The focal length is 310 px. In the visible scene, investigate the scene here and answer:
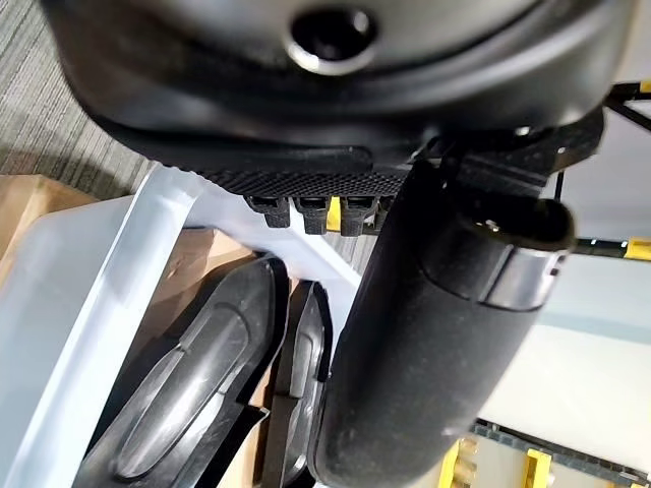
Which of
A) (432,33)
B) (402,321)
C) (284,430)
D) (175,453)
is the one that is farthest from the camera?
(284,430)

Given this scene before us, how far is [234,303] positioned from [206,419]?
109 millimetres

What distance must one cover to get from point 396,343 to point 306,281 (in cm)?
37.1

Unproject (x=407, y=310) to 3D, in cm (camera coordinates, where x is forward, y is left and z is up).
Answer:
(6.4, -1.4, -1.1)

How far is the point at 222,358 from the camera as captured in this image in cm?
30.6

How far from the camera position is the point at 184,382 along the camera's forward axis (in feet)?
0.883

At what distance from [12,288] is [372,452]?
1.508 ft

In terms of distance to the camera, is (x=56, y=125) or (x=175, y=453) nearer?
(x=175, y=453)

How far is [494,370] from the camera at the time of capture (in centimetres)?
6.8

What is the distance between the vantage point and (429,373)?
0.225 feet

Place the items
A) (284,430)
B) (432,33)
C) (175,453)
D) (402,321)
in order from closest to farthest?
1. (432,33)
2. (402,321)
3. (175,453)
4. (284,430)

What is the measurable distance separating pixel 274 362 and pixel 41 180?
0.399 metres

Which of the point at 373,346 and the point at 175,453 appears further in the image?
the point at 175,453

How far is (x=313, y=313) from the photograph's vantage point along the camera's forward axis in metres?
0.439

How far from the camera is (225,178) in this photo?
0.269 feet

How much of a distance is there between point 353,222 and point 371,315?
0.264 ft

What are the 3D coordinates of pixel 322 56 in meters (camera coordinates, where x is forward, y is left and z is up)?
(0.045, 0.003, 0.030)

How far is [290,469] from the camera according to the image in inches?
15.78

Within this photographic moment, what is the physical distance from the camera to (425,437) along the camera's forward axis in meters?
0.077

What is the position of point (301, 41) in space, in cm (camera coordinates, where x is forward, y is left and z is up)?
(4.3, 0.6, 3.1)

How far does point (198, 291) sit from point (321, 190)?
0.847ft

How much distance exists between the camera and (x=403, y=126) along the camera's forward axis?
0.052m

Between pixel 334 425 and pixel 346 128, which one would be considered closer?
pixel 346 128
